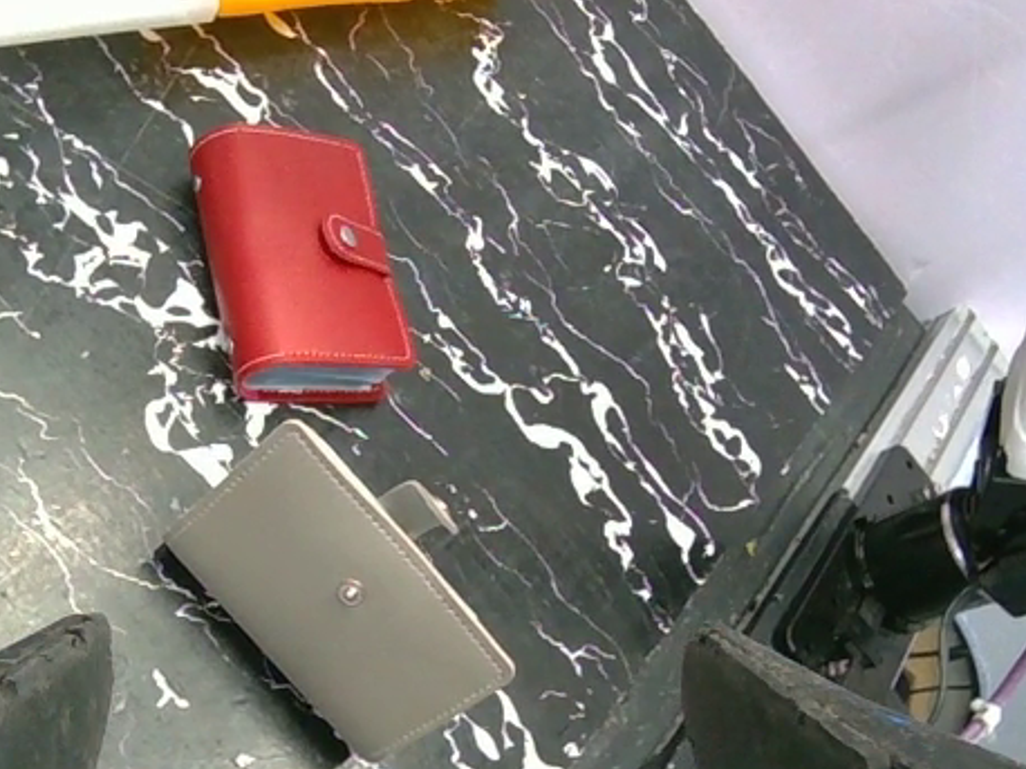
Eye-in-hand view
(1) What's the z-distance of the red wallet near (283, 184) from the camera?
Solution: The estimated depth of the red wallet near (283, 184) from the camera is 376 mm.
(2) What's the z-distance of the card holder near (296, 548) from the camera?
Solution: The estimated depth of the card holder near (296, 548) from the camera is 301 mm.
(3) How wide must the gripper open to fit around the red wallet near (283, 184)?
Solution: The true width of the red wallet near (283, 184) is 70 mm.
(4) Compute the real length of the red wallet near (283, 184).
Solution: The estimated length of the red wallet near (283, 184) is 110 mm.
